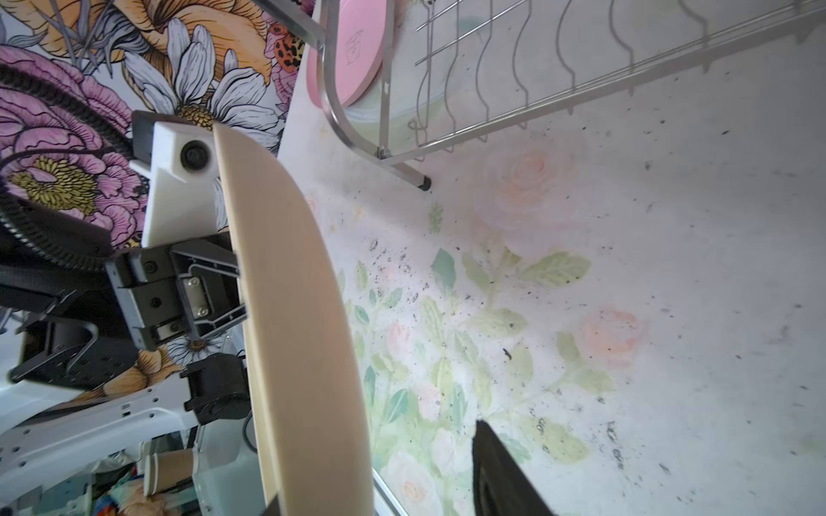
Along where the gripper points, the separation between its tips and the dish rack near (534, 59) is 10.8 in.
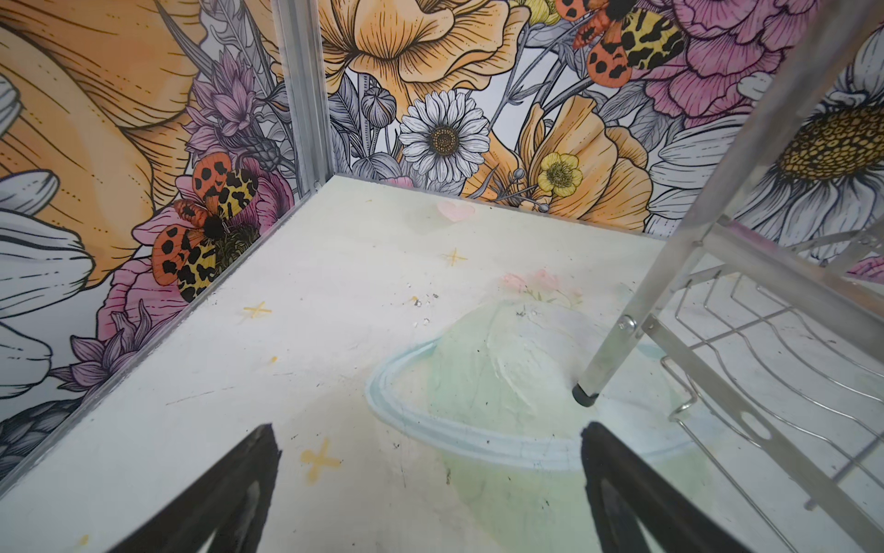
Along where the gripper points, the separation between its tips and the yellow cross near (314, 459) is 2.3 in.
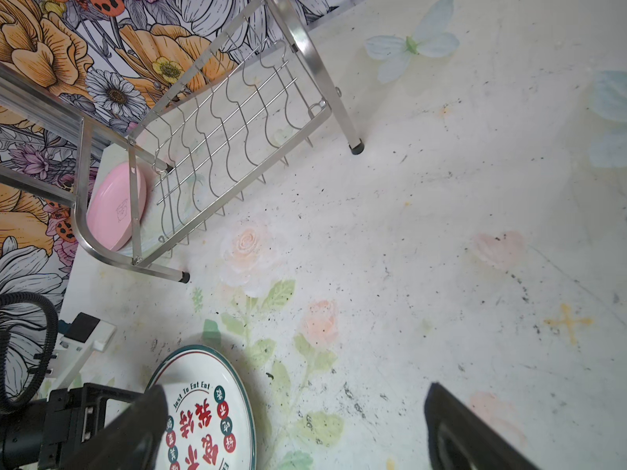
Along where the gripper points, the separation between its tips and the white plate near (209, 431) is 5.2 in.
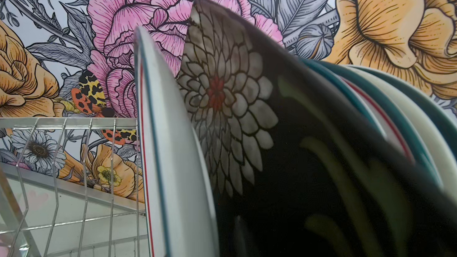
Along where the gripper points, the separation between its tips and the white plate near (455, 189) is 0.4 in.
